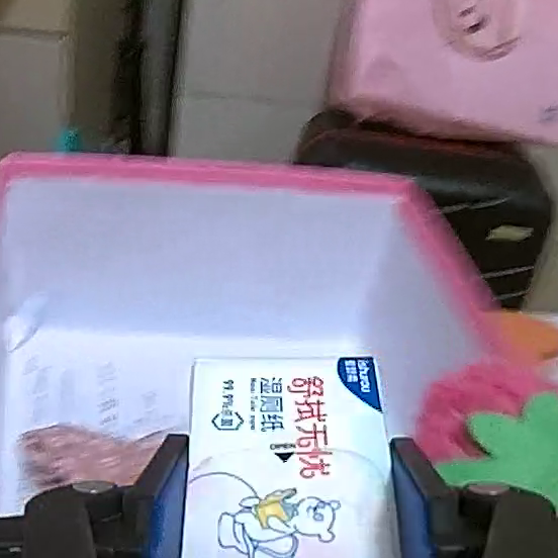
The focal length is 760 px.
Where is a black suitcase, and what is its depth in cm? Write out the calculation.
Location: (490, 194)
Edge pixels: (343, 111), (542, 248)
Apparent size = √((542 - 343)² + (248 - 111)²) = 242 px
Actual size ≈ 33.5 cm
Depth = focal length × actual size / apparent size = 760 × 33.5 / 242 = 105.2 cm
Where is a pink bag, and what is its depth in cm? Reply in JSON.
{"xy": [468, 34], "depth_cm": 93.2}
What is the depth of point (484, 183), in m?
0.96
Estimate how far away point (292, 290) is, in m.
0.41
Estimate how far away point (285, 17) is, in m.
1.02
